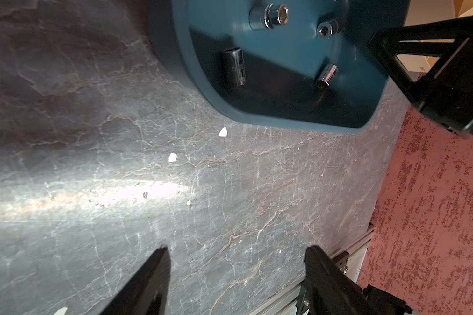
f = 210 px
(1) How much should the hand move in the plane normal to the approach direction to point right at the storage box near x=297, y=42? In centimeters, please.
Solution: right 6.2, up 6.9
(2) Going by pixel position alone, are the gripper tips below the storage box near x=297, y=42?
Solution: yes
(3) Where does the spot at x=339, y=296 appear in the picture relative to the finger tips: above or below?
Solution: below
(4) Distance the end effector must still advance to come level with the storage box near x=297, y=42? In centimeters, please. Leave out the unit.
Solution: 17.2
